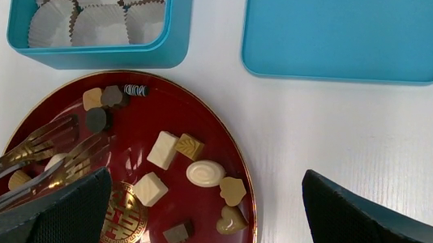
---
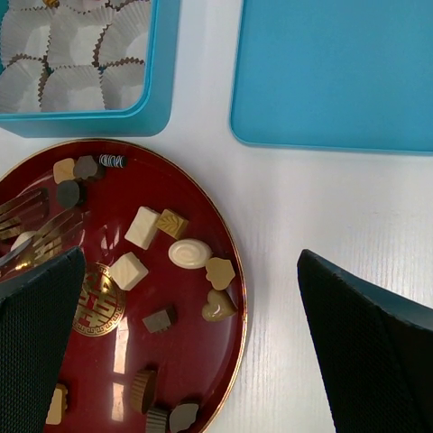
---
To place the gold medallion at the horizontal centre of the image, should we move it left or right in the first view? right
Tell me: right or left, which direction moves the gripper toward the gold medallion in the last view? left
